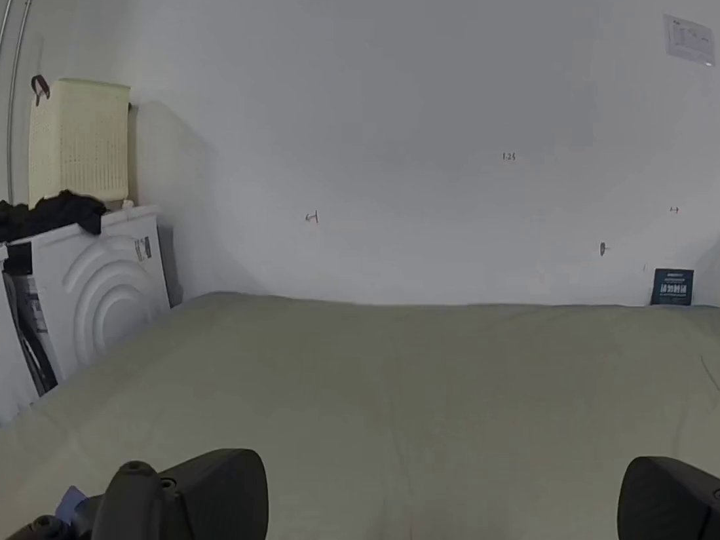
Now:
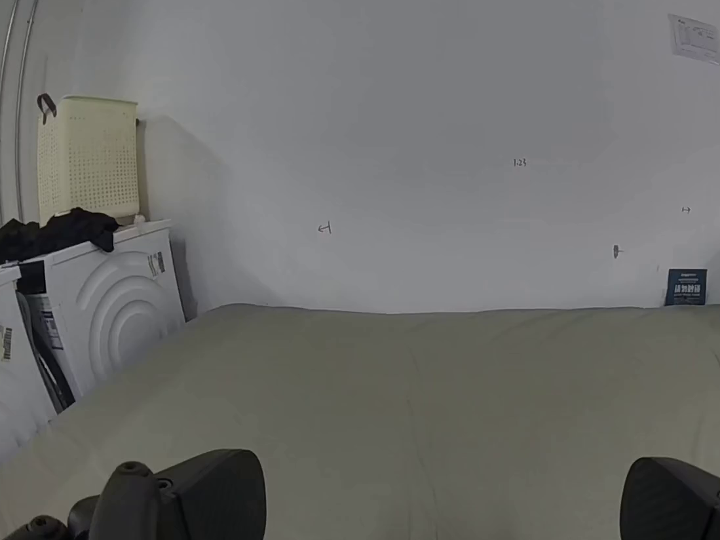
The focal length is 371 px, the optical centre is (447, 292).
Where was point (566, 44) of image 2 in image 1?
[559, 41]
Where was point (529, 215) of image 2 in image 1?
[516, 209]
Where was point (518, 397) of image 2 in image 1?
[498, 389]
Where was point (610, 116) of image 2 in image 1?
[600, 114]
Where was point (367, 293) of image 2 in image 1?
[352, 284]
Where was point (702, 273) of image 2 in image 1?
[689, 274]
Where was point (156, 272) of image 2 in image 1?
[142, 257]
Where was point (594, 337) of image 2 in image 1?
[578, 332]
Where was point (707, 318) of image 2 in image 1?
[692, 318]
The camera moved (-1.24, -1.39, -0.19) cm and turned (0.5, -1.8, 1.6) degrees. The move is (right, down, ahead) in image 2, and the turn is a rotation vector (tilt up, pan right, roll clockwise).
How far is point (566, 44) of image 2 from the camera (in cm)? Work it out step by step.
In image 1: (559, 41)
Lens distortion: too large to triangulate
Depth by eye ≈ 97.7 cm
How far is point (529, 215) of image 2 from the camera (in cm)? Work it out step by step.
In image 1: (516, 209)
Lens distortion: small
Without the rotation = (516, 209) rotated by (-0.5, 1.8, -1.6) degrees = (526, 210)
Disparity in y = 210 − 215 = -5 px, too small to triangulate
Depth by eye ≈ 114.8 cm
